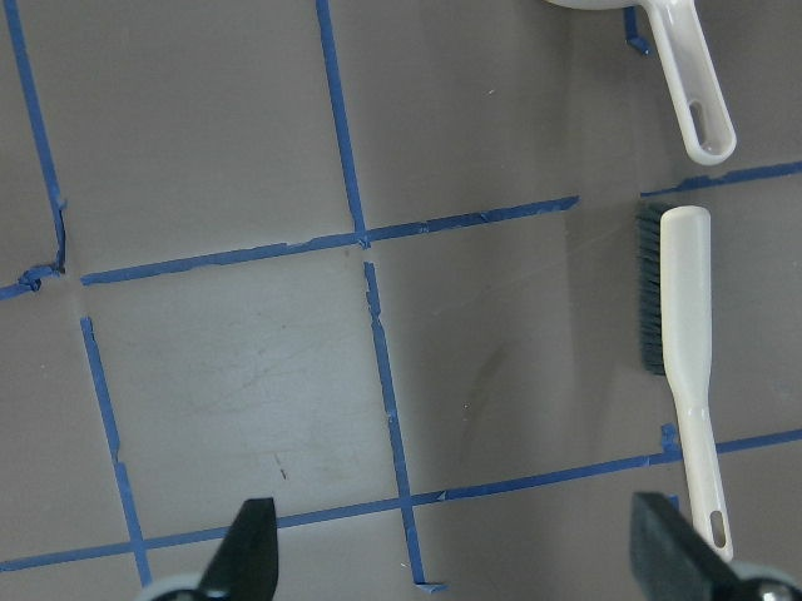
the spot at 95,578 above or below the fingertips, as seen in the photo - below
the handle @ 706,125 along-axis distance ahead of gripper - 27.4 centimeters
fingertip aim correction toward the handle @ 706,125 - 20.0 centimeters right, 15.4 centimeters up
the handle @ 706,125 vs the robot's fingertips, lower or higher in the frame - higher
